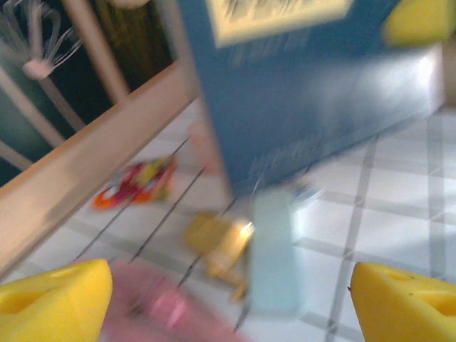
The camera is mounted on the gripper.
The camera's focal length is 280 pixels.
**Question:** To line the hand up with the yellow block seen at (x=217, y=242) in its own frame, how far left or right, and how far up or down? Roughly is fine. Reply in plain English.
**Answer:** You'd move 0.01m left and 0.18m down.

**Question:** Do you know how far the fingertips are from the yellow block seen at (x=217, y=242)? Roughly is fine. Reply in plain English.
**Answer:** roughly 0.29m

